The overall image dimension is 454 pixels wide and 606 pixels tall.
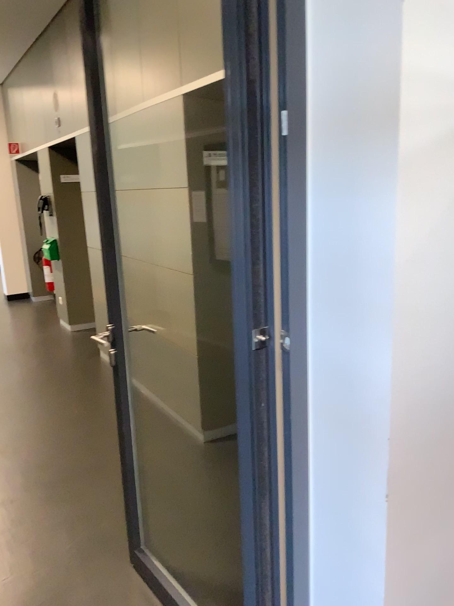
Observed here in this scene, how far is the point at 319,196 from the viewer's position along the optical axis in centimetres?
111

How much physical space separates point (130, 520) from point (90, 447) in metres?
1.02

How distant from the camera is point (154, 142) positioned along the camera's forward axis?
10.3 feet

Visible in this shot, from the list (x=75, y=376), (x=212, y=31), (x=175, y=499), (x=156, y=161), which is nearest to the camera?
(x=212, y=31)

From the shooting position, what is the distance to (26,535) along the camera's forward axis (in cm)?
239

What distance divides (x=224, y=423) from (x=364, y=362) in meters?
2.30

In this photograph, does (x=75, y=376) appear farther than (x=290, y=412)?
Yes

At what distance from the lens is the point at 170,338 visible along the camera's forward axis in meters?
3.52

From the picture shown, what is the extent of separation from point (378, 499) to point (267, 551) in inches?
17.3

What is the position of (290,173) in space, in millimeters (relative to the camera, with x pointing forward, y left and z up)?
(1120, -145, 275)

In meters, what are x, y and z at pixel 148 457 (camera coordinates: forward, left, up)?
(3.05, 0.47, -0.97)

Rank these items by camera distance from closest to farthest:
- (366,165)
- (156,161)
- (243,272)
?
(366,165) < (243,272) < (156,161)

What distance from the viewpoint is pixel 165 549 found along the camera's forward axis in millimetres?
2256

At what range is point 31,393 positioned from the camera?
13.3 feet

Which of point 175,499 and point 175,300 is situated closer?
point 175,499

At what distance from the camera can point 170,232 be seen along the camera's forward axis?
127 inches

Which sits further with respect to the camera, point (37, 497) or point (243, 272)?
point (37, 497)

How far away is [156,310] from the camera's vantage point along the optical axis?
3592mm

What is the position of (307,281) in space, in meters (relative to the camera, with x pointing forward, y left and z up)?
(1.15, -0.19, 0.03)

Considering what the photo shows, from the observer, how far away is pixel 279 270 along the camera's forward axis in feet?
3.85

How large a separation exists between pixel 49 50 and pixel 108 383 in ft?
9.84

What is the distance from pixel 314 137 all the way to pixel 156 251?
2422 millimetres

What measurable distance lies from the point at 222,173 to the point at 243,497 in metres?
1.87
